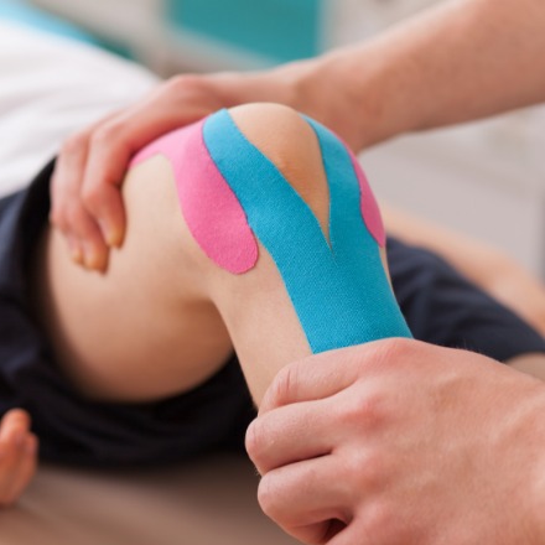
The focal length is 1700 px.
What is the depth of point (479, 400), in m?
0.756
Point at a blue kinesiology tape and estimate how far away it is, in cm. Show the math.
Location: (302, 247)
Edges: (226, 110), (377, 338)
Span in the image = √((377 - 226)² + (338 - 110)²) = 273 px
True span ≈ 13.5 cm
Depth = focal length × true span / span in the image = 1700 × 13.5 / 273 = 84.1 cm
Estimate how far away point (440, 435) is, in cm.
75.1
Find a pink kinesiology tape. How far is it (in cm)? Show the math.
Location: (206, 200)
Edges: (170, 133), (247, 270)
Span in the image = √((247 - 170)² + (270 - 133)²) = 157 px
True span ≈ 8.0 cm
Depth = focal length × true span / span in the image = 1700 × 8.0 / 157 = 86.6 cm
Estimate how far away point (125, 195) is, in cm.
94.3
